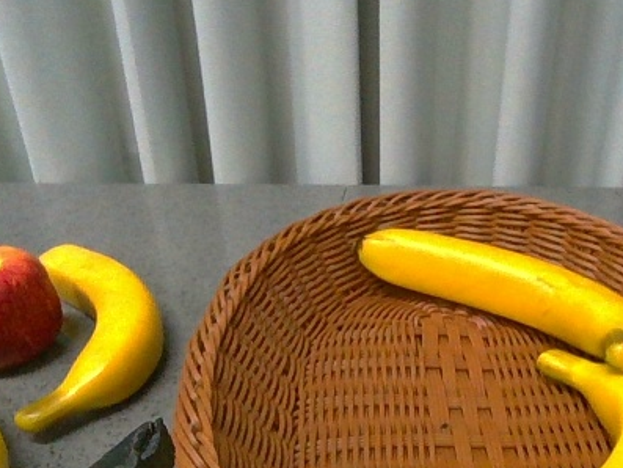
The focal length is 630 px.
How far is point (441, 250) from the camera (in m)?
0.392
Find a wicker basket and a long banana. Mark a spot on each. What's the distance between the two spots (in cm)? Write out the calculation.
Wicker basket: pixel (374, 434), depth ≈ 31.3 cm
Long banana: pixel (545, 296), depth ≈ 35.6 cm
Difference in the image plane ≈ 12.0 cm
Depth difference = 35.6 - 31.3 = 4.3 cm
Distance = sqrt(difference in the image plane^2 + depth difference^2) = sqrt(12.0^2 + 4.3^2) = 12.7 cm
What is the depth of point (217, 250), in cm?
51.3
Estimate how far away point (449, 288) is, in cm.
39.0
